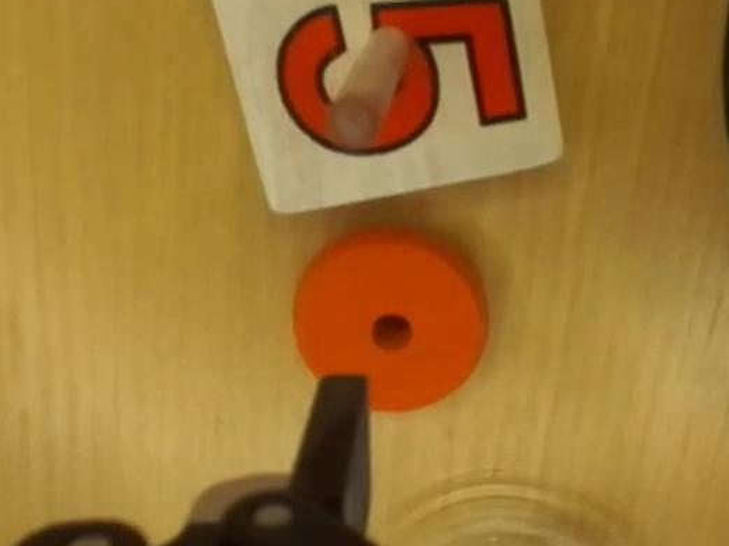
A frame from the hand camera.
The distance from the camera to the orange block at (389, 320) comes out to 19.6cm.
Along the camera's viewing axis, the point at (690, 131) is 18.2cm out.
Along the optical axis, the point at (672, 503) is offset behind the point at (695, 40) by 3.5cm.
